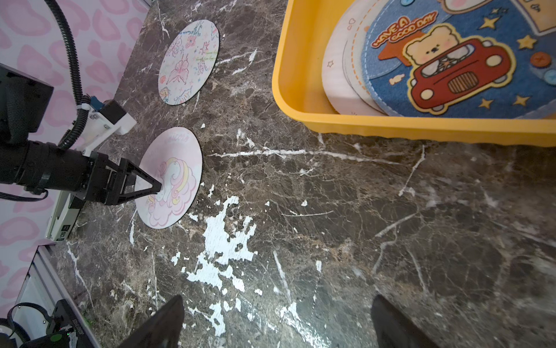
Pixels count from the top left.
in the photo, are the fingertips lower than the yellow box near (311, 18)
Yes.
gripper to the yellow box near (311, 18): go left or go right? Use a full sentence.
The yellow box near (311, 18) lies to the gripper's right.
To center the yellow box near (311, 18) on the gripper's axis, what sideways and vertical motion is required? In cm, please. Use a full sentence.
The sideways and vertical offset from the gripper's axis to the yellow box near (311, 18) is 4.1 cm to the right and 14.4 cm up.
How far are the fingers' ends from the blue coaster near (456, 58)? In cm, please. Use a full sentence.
The Euclidean distance from the gripper fingertips to the blue coaster near (456, 58) is 24.2 cm.
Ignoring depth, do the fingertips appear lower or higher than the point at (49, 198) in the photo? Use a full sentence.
The fingertips are lower in the photo.
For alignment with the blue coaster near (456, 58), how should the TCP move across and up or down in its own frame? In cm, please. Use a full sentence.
In the gripper's frame, pointing the fingers straight at the blue coaster near (456, 58) calls for a shift of 16.5 cm to the right and 9.7 cm up.
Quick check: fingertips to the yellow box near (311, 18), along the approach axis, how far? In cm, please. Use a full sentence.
Only counting the approach direction, the yellow box near (311, 18) is forward of the fingertip plane by 25.5 cm.
